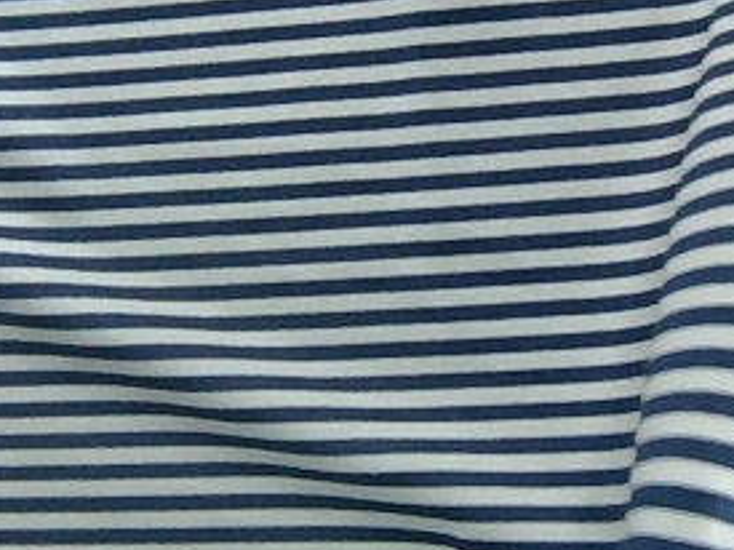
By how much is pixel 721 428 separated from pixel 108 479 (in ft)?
0.388

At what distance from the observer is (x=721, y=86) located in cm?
20.5

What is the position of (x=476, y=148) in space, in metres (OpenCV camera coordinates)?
(0.021, -0.024, 0.231)

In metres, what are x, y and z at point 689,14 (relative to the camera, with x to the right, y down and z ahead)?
(0.059, -0.048, 0.221)

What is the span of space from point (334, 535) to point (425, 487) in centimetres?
1.9

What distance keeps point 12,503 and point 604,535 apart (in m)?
0.112

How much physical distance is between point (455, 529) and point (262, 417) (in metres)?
0.041

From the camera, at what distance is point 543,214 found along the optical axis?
0.225m

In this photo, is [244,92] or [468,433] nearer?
[468,433]

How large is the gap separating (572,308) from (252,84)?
7.8 cm

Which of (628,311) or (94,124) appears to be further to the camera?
(94,124)

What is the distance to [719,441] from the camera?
0.176 meters

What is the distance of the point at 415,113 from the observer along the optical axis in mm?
235

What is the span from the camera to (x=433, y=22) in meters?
0.236

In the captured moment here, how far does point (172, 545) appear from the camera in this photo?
23.3 centimetres

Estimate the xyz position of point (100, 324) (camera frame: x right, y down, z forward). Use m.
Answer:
(-0.050, 0.009, 0.241)

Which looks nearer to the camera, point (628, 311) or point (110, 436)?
point (628, 311)

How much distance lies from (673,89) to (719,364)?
6.1 cm

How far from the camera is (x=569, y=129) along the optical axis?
22.6 cm

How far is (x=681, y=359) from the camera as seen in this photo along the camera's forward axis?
185mm

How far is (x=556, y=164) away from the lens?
0.226 meters
